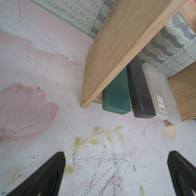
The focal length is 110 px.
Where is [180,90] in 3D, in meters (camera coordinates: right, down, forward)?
(0.356, -0.031, 0.419)

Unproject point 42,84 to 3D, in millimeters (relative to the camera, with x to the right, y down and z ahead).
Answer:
(-130, -32, 293)

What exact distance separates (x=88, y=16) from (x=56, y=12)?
115 mm

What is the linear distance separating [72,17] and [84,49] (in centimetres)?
13.9

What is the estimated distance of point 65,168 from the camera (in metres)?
0.24

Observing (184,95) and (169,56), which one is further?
(169,56)

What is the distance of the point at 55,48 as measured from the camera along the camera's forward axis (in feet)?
1.17

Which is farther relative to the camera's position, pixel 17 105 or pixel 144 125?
pixel 144 125

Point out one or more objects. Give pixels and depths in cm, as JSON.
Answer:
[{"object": "barcode label", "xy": [161, 105], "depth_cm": 33.6}, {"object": "black case", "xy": [141, 95], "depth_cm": 30.8}, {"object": "dark green case", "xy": [116, 95], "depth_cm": 26.2}]

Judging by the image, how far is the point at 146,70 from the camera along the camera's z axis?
1.288 ft

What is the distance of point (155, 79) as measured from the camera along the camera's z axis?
1.272 ft

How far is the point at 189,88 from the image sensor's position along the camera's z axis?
388 mm

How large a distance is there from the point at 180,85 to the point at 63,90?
46.1 centimetres

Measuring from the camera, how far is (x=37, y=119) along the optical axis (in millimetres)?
256

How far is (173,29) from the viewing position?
426 millimetres

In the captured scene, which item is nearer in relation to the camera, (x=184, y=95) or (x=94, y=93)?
(x=94, y=93)

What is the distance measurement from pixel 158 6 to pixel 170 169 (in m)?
0.16

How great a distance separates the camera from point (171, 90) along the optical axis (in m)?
0.46
